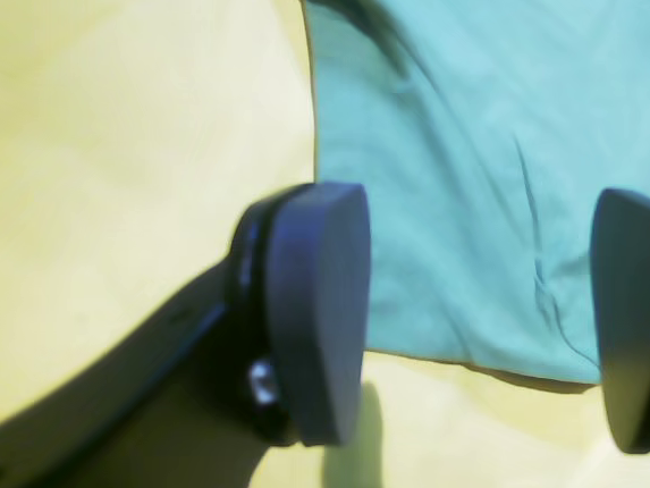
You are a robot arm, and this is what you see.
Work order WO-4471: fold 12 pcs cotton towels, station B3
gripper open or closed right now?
Open, fingers apart
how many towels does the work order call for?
12 pcs
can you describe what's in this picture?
A wrist-camera view of dark gripper fingers above a wrinkled light blue-green cloth lying on a pale yellow surface.
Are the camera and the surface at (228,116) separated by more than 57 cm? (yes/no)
no
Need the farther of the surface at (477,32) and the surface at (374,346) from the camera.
the surface at (477,32)
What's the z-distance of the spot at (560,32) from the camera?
29.1 cm
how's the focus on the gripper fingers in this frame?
The gripper fingers are blurry and out of focus.
